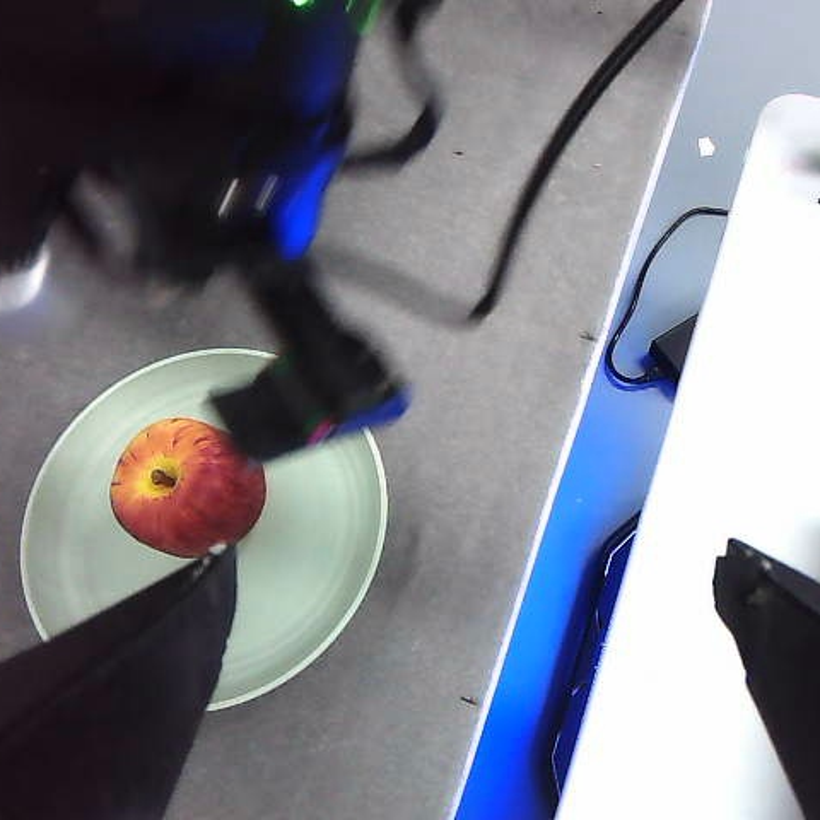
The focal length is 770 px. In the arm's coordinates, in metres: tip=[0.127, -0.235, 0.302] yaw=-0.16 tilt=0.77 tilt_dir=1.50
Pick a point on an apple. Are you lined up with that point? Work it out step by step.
Apple: pixel (187, 494)
Where the gripper would land if lowered straight down: (532, 686)
Gap right in the image ≈ -0.158 m
Gap up in the image ≈ 0.083 m
Image right, in the arm's axes = (cos(yaw), sin(yaw)) = (cos(-0.16), sin(-0.16)) = (0.987, -0.159)
Image up, in the arm's axes = (-sin(yaw), cos(yaw)) = (0.159, 0.987)
Move = gap right * image right + gap up * image up = -0.158 * (0.987, -0.159) + 0.083 * (0.159, 0.987) = (-0.143, 0.107) m
Goal = tip + move = (0.127, -0.235) + (-0.143, 0.107) = (-0.016, -0.128) m
Distance to move = sqrt((-0.143)^2 + 0.107^2) = 0.179 m
Lined up (within 0.02 m)? 0.179 >= 0.02, so no
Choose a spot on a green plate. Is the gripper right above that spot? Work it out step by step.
Green plate: pixel (308, 556)
Where the gripper would land if lowered straight down: (532, 686)
Gap right in the image ≈ -0.122 m
Gap up in the image ≈ 0.070 m
Image right, in the arm's axes = (cos(yaw), sin(yaw)) = (cos(-0.16), sin(-0.16)) = (0.987, -0.159)
Image up, in the arm's axes = (-sin(yaw), cos(yaw)) = (0.159, 0.987)
Move = gap right * image right + gap up * image up = -0.122 * (0.987, -0.159) + 0.070 * (0.159, 0.987) = (-0.109, 0.088) m
Goal = tip + move = (0.127, -0.235) + (-0.109, 0.088) = (0.018, -0.147) m
Distance to move = sqrt((-0.109)^2 + 0.088^2) = 0.140 m
Lined up (within 0.02 m)? 0.140 >= 0.02, so no
